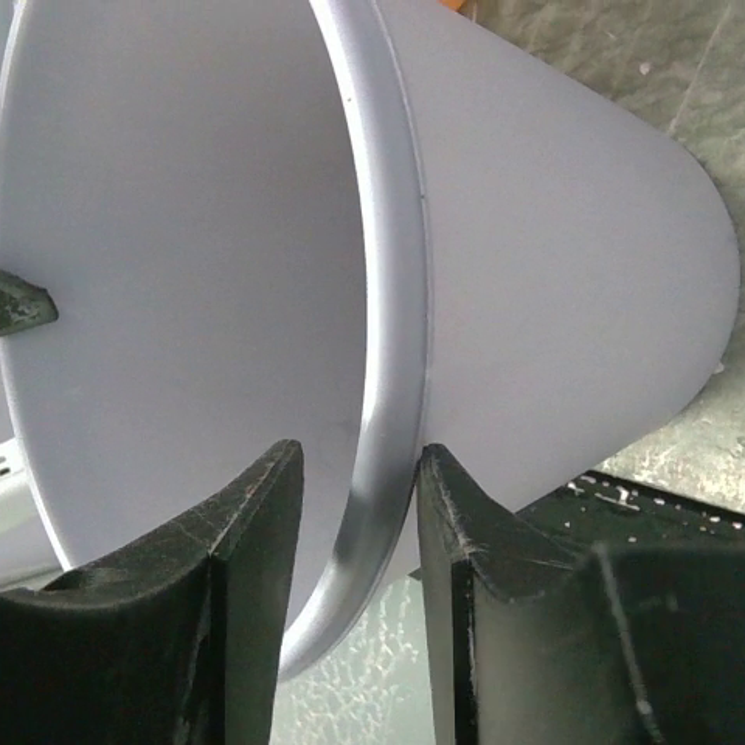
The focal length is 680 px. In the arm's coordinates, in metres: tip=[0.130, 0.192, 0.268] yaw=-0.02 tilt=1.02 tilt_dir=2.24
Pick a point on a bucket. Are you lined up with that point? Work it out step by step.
Bucket: pixel (449, 239)
Going straight down, the gripper lands at: (569, 401)
Error right in the image ≈ 0.015 m (measured parallel to the ground, though from here the point appears left of the landing spot)
Error up in the image ≈ 0.047 m
Image right, in the arm's axes = (cos(yaw), sin(yaw)) = (cos(-0.02), sin(-0.02)) = (1.000, -0.020)
Image up, in the arm's axes = (-sin(yaw), cos(yaw)) = (0.020, 1.000)
Move = error right × image right + error up × image up = 0.015 × (1.000, -0.020) + 0.047 × (0.020, 1.000) = (0.016, 0.047) m
Goal = tip + move = (0.130, 0.192) + (0.016, 0.047) = (0.146, 0.239) m
Length of the move = √(0.016² + 0.047²) = 0.050 m
Lined up (within 0.02 m)? 0.050 ≥ 0.02, so no
